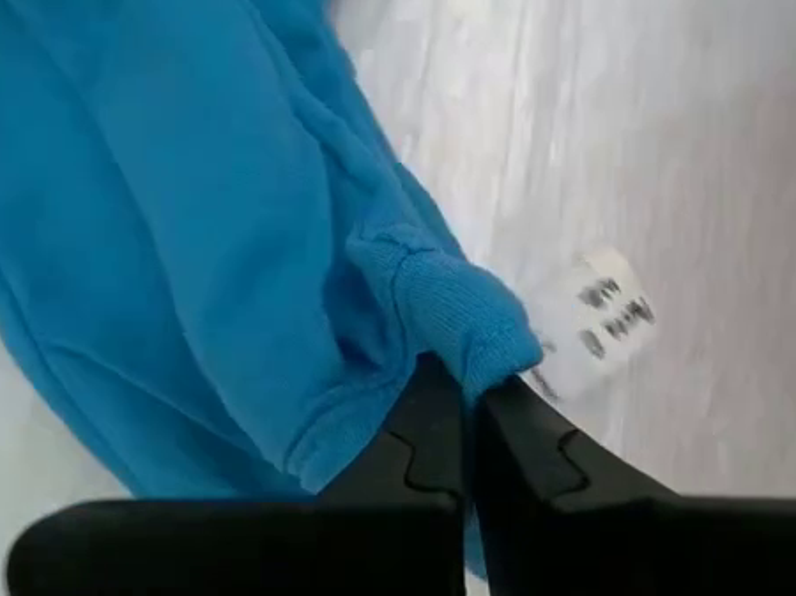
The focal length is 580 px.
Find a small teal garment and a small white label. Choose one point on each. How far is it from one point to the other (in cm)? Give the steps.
Small teal garment: pixel (172, 209), depth: about 16.5 cm
Small white label: pixel (591, 308), depth: about 19.3 cm
Gap across the image: about 13.3 cm
Depth gap = 19.3 - 16.5 = 2.8 cm
Total distance = sqrt(gap across the image^2 + depth gap^2) = sqrt(13.3^2 + 2.8^2) = 13.6 cm
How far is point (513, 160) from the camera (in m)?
0.20
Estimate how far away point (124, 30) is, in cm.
17.5
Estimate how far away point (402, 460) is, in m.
0.07
